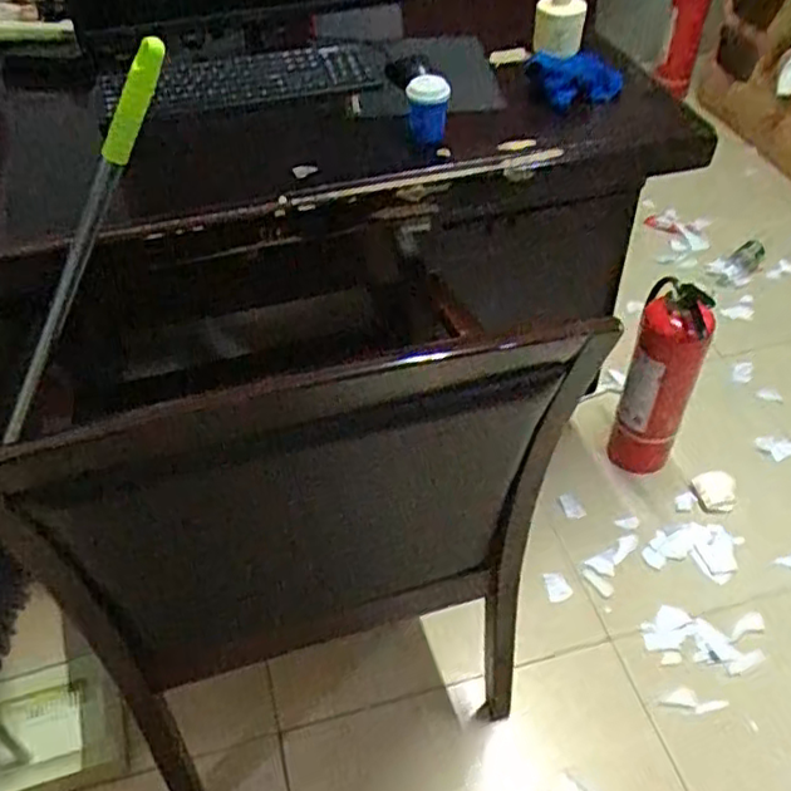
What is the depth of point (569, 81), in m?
1.187
